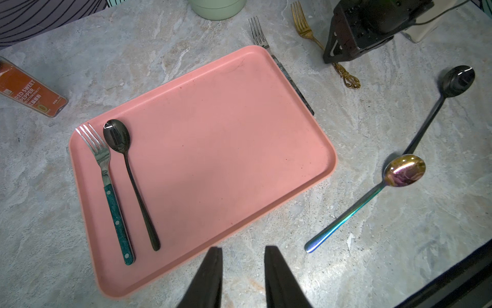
Question: After exchanging the two side halves of this picture, would the right half contain the black spoon seen at (115, 132)?
Answer: yes

Question: In a left-right flipped copy of this picture, which side would the black spoon seen at (115, 132) be on relative to the iridescent spoon seen at (405, 169), left or right?
Answer: right

Question: If you cut the photo in half but wanted to keep the iridescent spoon seen at (405, 169), which half would you keep, right or left?
Answer: right

